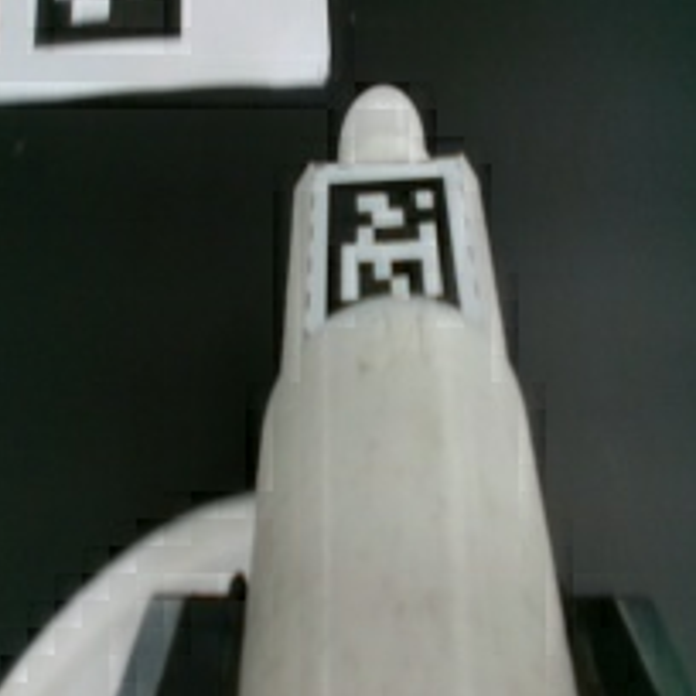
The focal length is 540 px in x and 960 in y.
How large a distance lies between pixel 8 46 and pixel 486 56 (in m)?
0.160

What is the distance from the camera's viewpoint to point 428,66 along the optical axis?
0.188m

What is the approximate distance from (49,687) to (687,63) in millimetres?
234

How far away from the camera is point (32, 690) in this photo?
0.438 ft

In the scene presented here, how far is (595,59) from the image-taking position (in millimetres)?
194

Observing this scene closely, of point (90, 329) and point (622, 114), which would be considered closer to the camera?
point (90, 329)

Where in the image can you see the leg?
(390, 383)

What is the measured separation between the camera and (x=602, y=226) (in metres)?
0.181

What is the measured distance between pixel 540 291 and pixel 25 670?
158 mm

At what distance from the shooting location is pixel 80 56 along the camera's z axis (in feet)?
0.585

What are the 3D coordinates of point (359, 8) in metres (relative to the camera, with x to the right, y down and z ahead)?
(0.004, -0.068, 0.191)

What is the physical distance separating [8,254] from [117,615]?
76 millimetres

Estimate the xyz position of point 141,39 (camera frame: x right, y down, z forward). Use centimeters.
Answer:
(-6.8, -5.8, 18.1)

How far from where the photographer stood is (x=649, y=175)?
0.187m

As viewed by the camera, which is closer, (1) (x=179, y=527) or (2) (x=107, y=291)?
(1) (x=179, y=527)

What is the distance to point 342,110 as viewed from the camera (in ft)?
0.600

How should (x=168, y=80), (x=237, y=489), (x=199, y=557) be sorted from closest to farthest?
1. (x=199, y=557)
2. (x=237, y=489)
3. (x=168, y=80)

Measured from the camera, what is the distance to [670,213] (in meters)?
0.185
